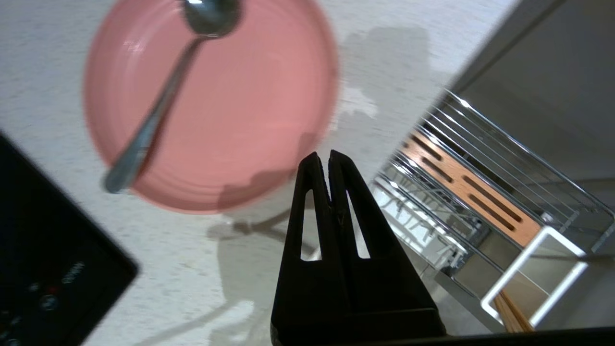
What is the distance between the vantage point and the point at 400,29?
0.784 feet

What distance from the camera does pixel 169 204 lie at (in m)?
0.234

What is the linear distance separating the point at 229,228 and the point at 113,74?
0.158 metres

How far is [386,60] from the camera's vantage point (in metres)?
0.239

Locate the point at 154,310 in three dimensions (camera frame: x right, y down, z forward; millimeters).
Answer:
(-127, 111, 260)

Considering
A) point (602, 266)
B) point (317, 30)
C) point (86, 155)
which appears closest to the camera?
point (317, 30)

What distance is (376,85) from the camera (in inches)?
9.41

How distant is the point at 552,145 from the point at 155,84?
65.1 centimetres

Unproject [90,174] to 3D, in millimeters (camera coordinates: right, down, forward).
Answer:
(-191, -3, 275)

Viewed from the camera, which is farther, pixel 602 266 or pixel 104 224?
pixel 602 266

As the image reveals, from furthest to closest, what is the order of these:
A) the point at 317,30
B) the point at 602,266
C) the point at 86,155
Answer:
the point at 602,266 → the point at 86,155 → the point at 317,30

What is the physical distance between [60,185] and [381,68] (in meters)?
0.294

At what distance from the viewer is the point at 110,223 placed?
0.269 meters

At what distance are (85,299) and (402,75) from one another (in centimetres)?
31.6

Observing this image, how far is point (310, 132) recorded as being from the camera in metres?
0.228

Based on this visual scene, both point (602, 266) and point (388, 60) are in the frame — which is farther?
point (602, 266)

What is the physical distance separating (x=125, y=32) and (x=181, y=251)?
183 millimetres

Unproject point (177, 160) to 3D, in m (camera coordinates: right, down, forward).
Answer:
(-0.104, -0.014, 0.251)

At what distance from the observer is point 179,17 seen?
0.250m

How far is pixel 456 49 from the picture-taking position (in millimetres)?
233

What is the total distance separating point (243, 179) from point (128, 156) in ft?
0.293

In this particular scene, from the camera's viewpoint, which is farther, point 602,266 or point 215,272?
point 602,266

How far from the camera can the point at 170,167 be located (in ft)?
0.820
